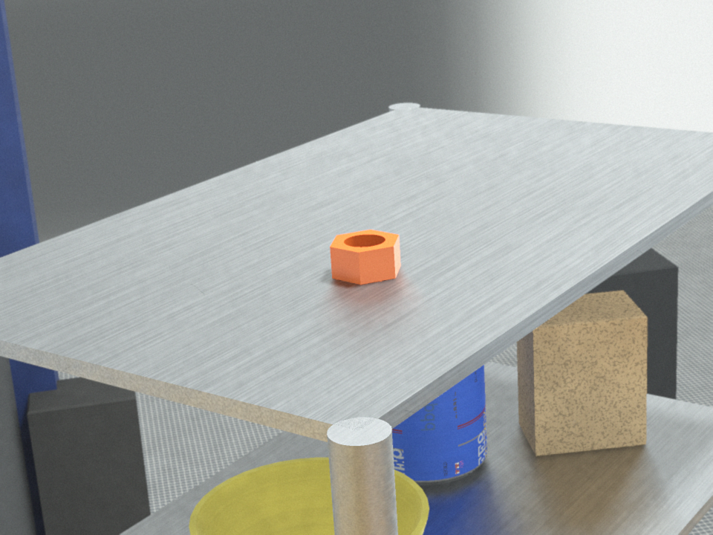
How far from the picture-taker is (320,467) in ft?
2.188

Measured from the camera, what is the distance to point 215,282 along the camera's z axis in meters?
0.541

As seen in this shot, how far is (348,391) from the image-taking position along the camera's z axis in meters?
0.432

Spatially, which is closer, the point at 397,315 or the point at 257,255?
the point at 397,315

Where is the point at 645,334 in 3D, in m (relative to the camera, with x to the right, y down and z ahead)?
(0.154, 0.036, 0.714)

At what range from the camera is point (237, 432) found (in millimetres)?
3918

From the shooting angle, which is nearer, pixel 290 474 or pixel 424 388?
pixel 424 388

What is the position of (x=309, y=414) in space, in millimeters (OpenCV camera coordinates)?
(-15, 46, 417)

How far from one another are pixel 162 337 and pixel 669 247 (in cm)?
493.6

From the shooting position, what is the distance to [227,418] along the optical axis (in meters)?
4.009

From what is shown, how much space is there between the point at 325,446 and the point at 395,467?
0.066 m

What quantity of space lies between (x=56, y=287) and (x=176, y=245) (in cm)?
6.5

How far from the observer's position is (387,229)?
0.594 metres

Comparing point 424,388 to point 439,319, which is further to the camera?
point 439,319

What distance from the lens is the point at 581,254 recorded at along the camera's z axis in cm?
54.6

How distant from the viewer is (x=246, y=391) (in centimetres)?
43.7

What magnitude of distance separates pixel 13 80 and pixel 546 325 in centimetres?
195.9

